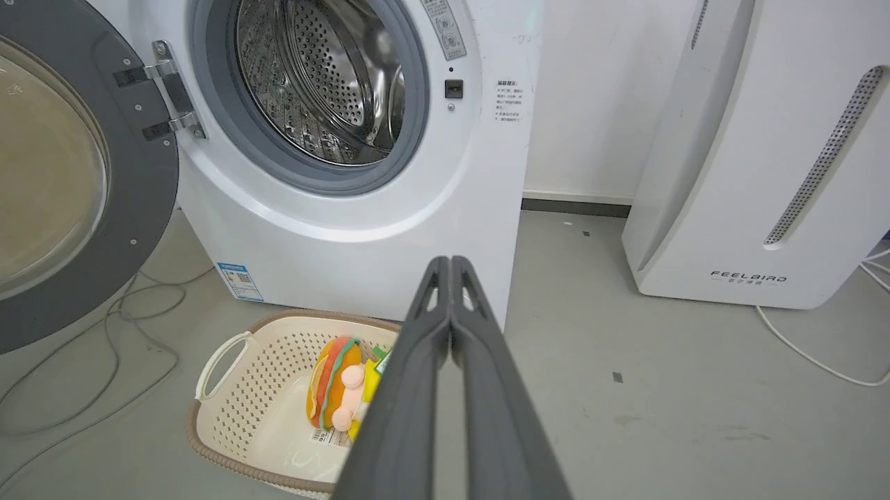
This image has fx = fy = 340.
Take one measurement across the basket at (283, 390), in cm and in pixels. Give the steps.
Physical size ≈ 24.3 cm
Edges: (248, 475), (316, 311)
Apparent size = √((316 - 248)² + (475 - 311)²) = 178 px
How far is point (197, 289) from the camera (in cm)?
85.2
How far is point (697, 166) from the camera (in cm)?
59.0
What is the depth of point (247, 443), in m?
0.525
